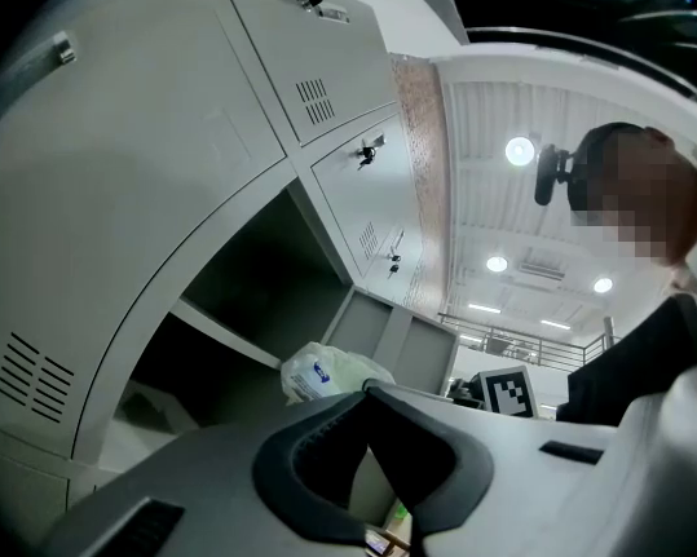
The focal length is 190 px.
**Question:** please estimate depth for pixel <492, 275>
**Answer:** About 4499 millimetres from the camera.

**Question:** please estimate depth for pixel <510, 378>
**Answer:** About 151 millimetres from the camera.

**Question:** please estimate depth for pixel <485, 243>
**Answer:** About 4053 millimetres from the camera.

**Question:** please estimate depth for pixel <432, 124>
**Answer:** About 2095 millimetres from the camera.

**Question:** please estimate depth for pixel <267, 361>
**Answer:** About 325 millimetres from the camera.

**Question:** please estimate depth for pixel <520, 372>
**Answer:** About 152 millimetres from the camera.

